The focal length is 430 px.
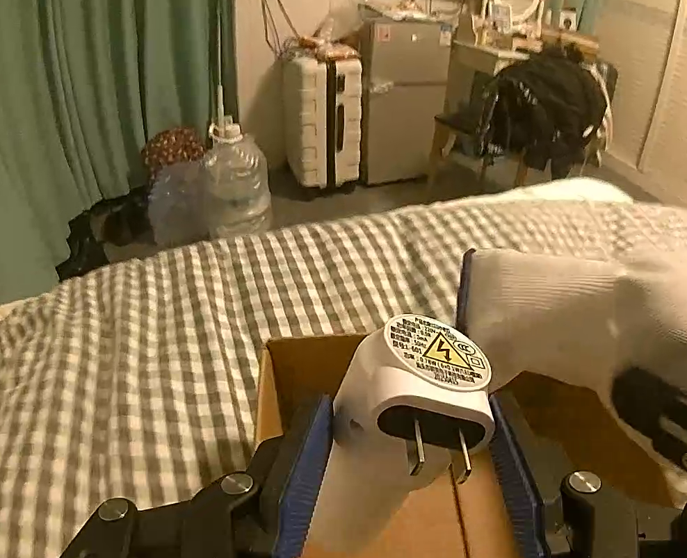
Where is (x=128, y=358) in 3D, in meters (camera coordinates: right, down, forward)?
(-0.177, 0.062, 0.313)

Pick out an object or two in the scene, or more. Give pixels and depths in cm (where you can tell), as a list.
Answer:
- grey checked cover [111,360]: 31.3 cm
- sock [604,319]: 11.4 cm
- white suitcase [320,119]: 173.4 cm
- bed stand green curtains [42,48]
- small fridge [403,95]: 181.6 cm

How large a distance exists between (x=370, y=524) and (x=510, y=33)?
242.5 centimetres

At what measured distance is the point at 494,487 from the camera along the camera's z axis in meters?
0.272

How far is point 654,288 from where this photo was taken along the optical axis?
96 mm

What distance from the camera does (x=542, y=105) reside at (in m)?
1.188

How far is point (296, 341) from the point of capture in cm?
24.7

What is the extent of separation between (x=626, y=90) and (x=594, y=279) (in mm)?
2903

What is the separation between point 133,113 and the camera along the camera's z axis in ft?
6.094

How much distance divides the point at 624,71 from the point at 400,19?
1622 millimetres

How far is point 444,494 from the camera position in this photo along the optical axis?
0.272 metres

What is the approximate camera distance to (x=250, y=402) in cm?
31.9

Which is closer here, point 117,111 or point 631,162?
point 117,111

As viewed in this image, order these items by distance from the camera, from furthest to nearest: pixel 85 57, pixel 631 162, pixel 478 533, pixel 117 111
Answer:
pixel 631 162 → pixel 117 111 → pixel 85 57 → pixel 478 533

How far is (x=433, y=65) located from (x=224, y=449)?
6.322 feet

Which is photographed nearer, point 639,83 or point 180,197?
point 180,197

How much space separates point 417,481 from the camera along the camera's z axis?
113 millimetres

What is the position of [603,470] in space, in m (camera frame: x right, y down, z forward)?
(0.168, 0.128, 0.224)
